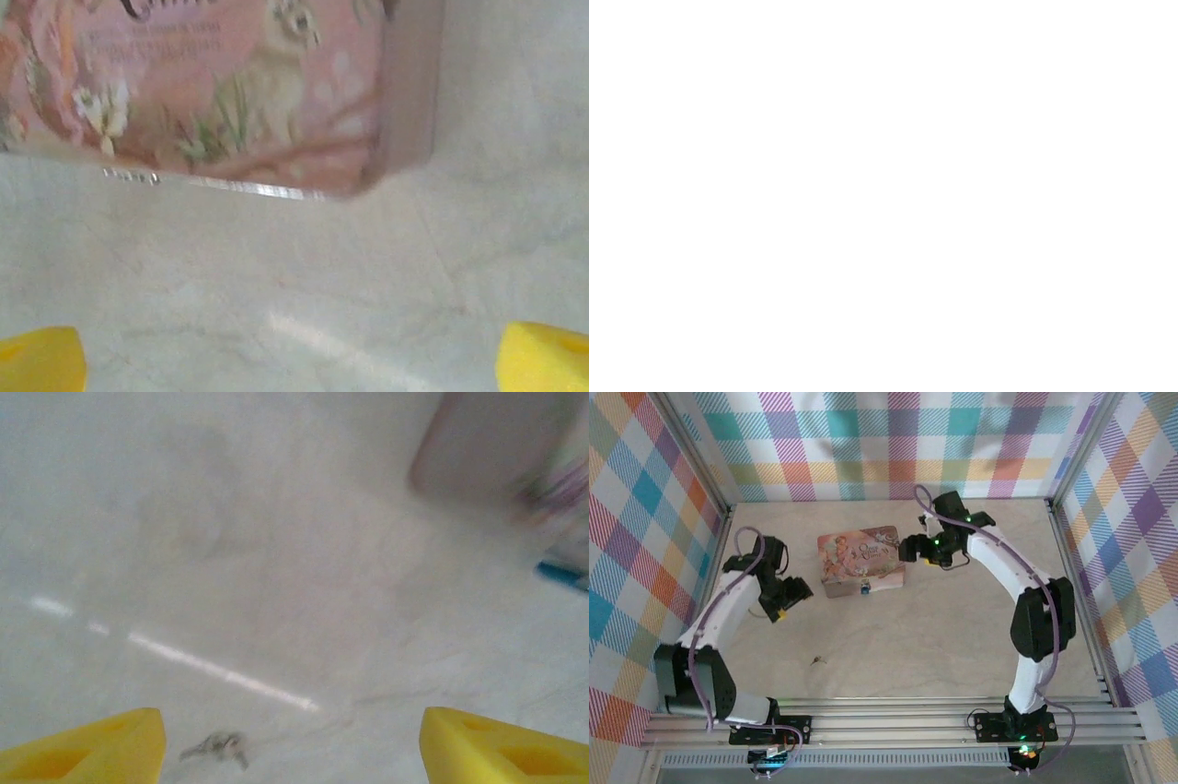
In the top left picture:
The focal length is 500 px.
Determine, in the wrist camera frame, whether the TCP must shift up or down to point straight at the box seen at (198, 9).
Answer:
up
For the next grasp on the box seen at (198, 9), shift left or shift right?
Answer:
left
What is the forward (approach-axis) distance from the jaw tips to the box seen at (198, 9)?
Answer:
approximately 12.4 centimetres
